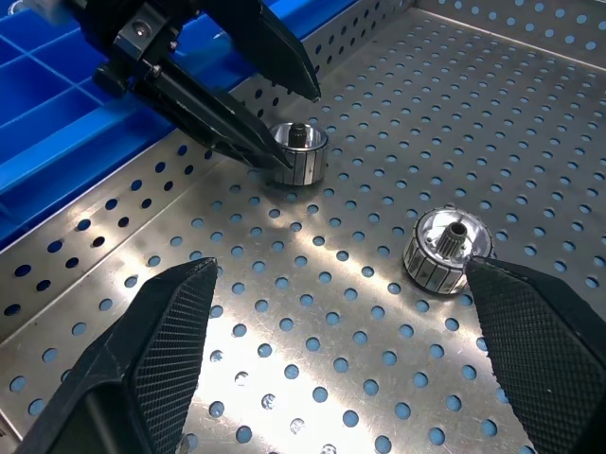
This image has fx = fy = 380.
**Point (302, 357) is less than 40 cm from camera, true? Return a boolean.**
True

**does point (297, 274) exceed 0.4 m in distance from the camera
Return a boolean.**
False

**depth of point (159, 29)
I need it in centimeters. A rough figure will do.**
15 cm.

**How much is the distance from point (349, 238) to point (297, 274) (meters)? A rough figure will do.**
0.04 m.

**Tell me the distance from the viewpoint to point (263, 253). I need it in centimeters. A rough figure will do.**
20 cm.

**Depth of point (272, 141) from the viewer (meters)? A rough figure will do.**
0.19 m.

